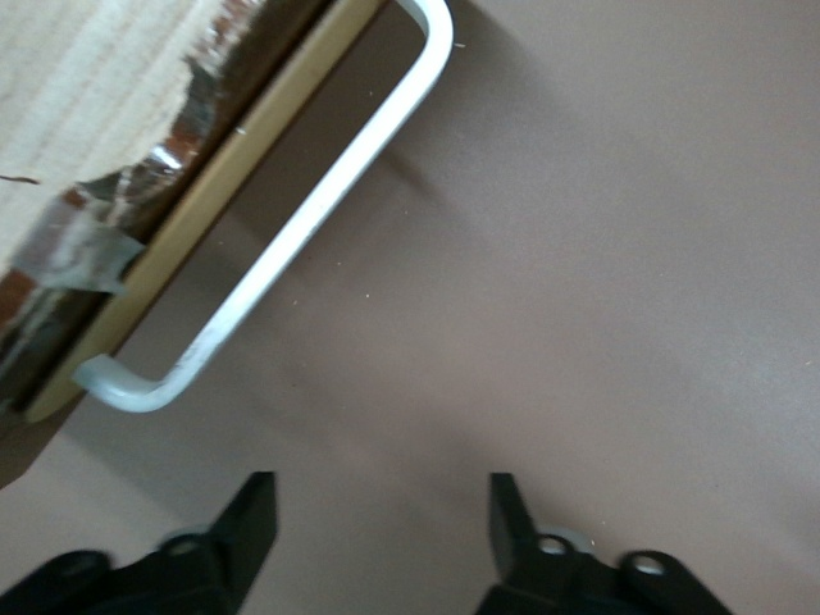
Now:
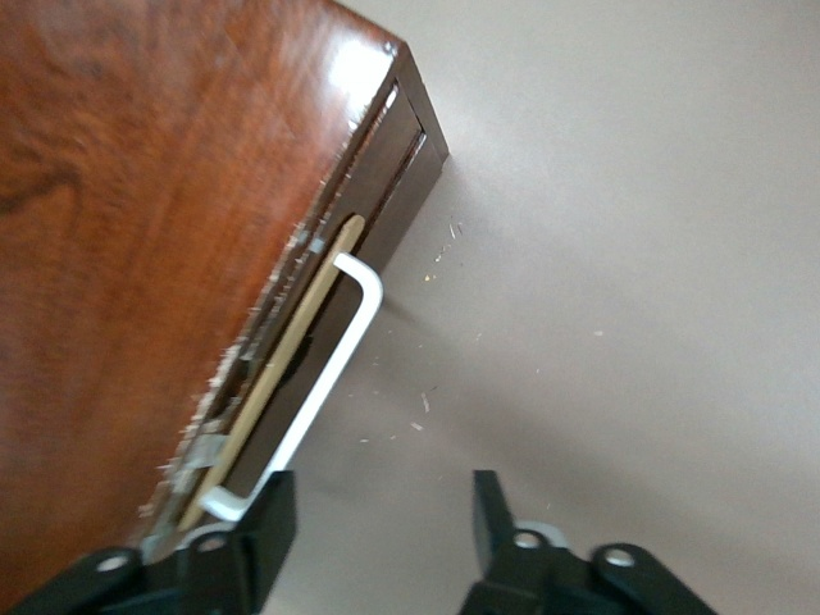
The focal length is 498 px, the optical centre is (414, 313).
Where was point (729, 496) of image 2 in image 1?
[605, 295]
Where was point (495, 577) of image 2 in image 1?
on the gripper
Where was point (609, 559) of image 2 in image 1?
on the gripper
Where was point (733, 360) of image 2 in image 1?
[630, 104]
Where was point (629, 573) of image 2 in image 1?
on the gripper
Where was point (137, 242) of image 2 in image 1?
out of view
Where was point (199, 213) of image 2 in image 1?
out of view
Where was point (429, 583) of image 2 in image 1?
[199, 397]
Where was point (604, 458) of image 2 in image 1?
[449, 229]
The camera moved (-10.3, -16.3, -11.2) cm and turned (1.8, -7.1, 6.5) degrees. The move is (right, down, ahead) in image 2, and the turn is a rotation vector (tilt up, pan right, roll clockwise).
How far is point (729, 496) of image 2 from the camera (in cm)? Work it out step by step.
In image 1: (605, 295)
Lens distortion: small
Corrected for the turn = (605, 295) rotated by (-1.8, 7.1, -6.5) degrees = (677, 284)
Disparity in y = 284 - 496 = -212 px
Pixels from centre = 284 - 313 = -29 px
Depth = (focal length * move down - pixels from centre * move ahead) / disparity = (498 * (-16.3) - (-29) * (-11.2)) / (-212) = (-8117.4 - 324.8) / (-212) = -8442.2 / (-212) = 39.8 cm
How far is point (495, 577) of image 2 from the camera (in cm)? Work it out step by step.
In image 1: it moves with the camera, so can't triangulate
Depth: about 9.9 cm
